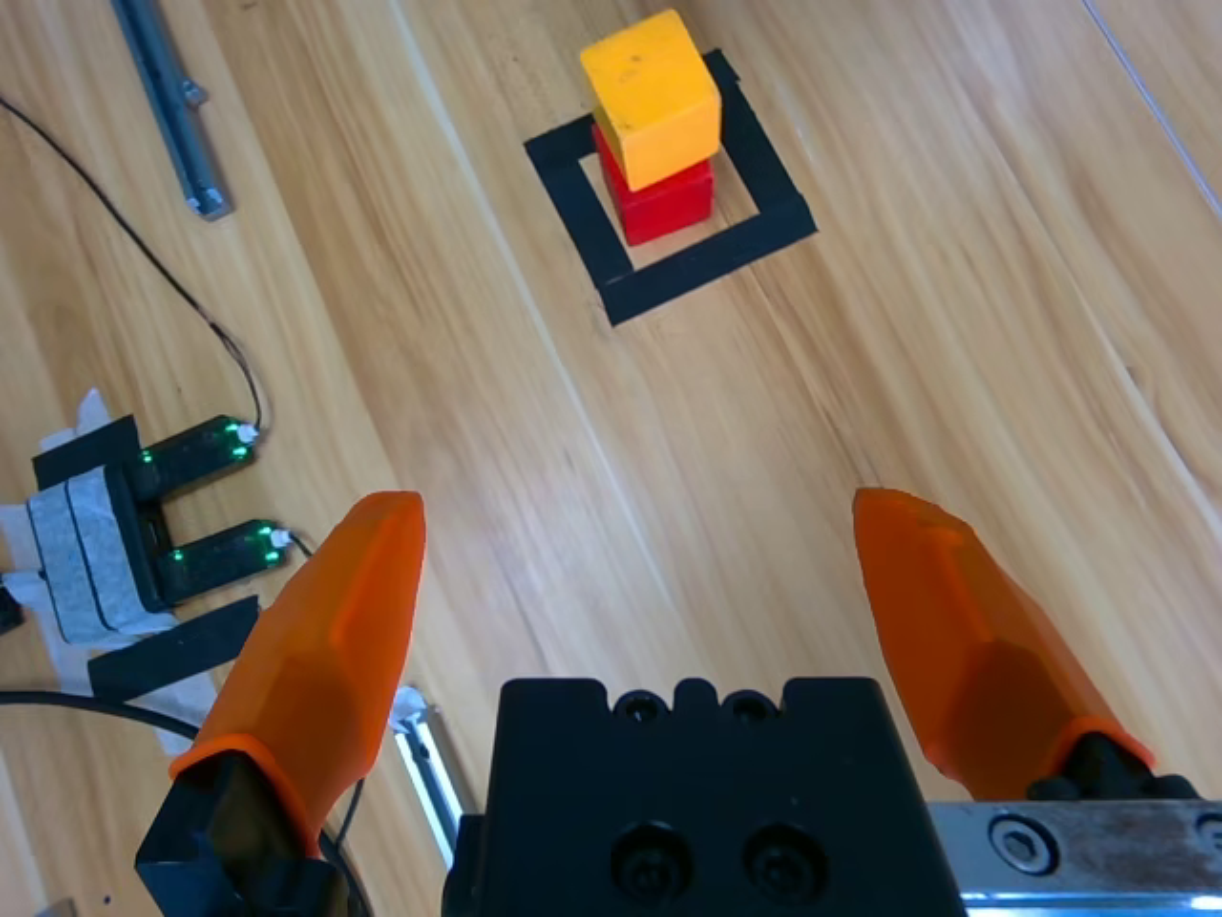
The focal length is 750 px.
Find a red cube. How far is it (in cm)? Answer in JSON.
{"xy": [661, 197], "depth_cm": 30.9}
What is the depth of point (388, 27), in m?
0.370
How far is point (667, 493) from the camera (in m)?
0.330
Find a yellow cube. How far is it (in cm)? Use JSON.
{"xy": [653, 96], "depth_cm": 26.7}
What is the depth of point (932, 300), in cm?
32.8
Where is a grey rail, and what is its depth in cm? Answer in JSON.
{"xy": [168, 86], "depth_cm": 36.3}
